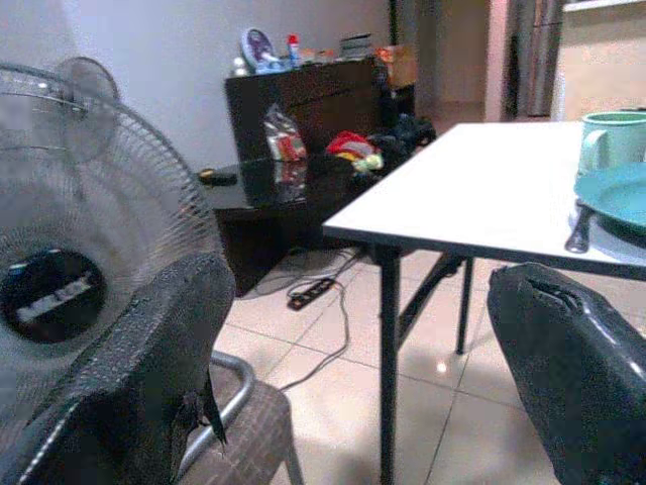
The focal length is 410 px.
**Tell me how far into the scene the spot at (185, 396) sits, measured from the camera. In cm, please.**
7.4 centimeters

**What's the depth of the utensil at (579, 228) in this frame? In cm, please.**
42.5 centimeters

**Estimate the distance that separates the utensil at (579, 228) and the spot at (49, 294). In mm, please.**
522 millimeters

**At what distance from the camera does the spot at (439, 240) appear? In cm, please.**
45.3 centimeters

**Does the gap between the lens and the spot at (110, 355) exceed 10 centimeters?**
No

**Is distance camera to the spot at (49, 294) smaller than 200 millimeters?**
No

